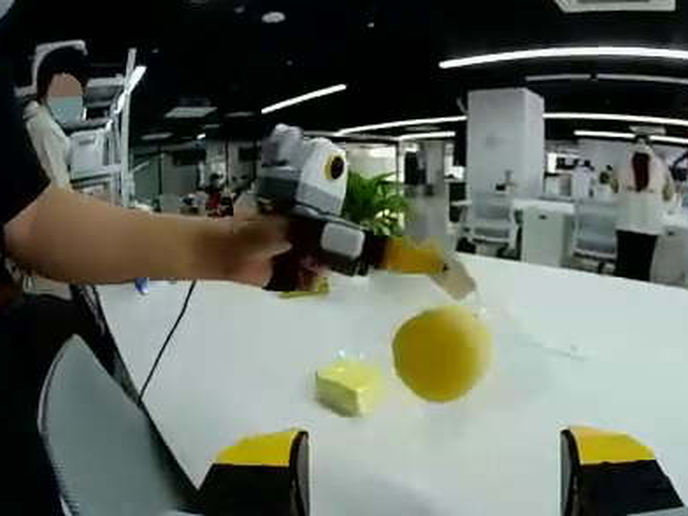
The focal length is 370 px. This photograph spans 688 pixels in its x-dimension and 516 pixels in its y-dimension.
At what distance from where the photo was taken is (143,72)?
12.844 ft

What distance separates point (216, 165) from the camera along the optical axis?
5.883m

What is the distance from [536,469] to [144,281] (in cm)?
121.4

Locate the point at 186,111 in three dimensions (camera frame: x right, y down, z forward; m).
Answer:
(-2.685, -2.341, 5.380)

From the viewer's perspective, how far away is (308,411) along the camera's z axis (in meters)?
0.492

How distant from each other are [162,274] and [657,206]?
2859 millimetres

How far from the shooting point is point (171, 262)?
12.04 inches

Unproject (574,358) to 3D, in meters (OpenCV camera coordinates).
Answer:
(0.391, 0.177, 0.533)

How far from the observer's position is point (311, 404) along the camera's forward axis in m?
0.507

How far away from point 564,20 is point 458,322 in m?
3.760

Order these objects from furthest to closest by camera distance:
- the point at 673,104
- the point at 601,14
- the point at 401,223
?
the point at 673,104 → the point at 601,14 → the point at 401,223

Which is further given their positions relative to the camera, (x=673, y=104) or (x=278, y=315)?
(x=673, y=104)

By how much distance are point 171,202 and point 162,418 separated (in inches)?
232.60

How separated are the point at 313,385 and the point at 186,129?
6254 mm

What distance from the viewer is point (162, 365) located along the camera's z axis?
638mm

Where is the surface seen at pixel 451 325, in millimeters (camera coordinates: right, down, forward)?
(78, 50, 261)

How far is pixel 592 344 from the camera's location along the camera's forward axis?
567 millimetres

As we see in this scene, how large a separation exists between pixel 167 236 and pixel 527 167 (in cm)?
575.1

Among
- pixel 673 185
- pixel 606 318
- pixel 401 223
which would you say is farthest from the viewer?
pixel 673 185

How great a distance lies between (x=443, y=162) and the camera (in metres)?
5.590

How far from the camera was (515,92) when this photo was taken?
16.312 ft

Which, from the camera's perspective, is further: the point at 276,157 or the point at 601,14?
the point at 601,14

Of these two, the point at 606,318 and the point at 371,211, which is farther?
the point at 371,211
